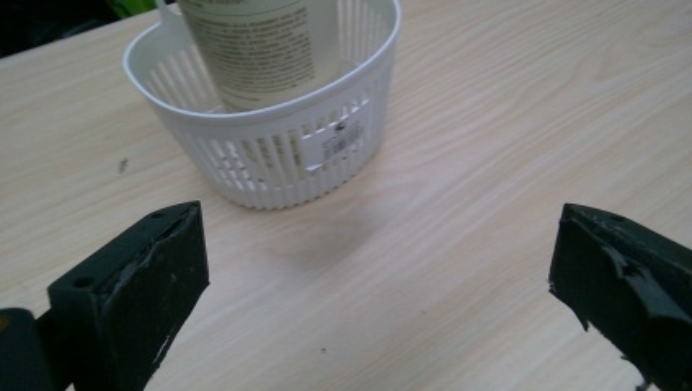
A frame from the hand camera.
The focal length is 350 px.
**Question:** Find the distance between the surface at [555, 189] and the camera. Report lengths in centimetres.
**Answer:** approximately 25.4 cm

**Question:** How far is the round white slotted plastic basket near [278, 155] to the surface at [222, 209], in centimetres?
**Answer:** approximately 7.9 cm

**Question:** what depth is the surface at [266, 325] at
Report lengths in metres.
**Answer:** approximately 0.210 m

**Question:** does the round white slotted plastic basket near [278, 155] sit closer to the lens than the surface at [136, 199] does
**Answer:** yes

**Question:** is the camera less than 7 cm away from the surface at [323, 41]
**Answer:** no

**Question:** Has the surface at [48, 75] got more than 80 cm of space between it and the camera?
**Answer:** no

